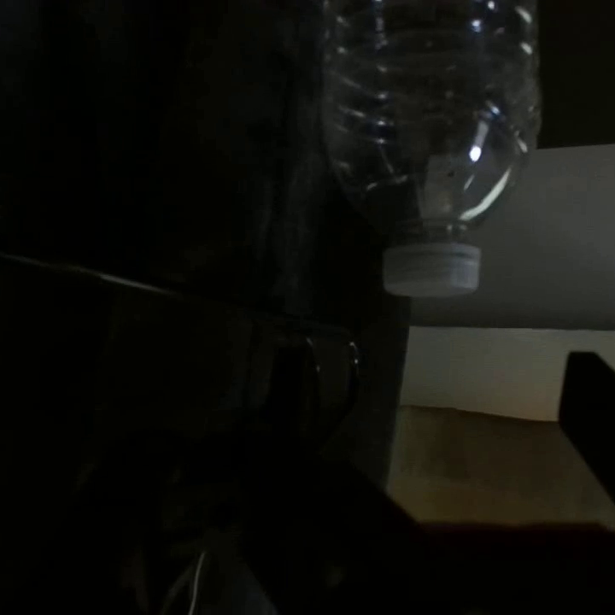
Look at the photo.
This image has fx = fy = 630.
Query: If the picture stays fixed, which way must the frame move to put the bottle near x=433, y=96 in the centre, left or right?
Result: right
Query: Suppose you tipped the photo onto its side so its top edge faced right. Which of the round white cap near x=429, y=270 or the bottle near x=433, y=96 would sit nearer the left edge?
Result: the round white cap
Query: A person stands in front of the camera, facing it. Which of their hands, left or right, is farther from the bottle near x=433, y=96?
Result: right
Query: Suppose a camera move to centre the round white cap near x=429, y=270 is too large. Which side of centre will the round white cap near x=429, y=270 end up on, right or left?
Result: left
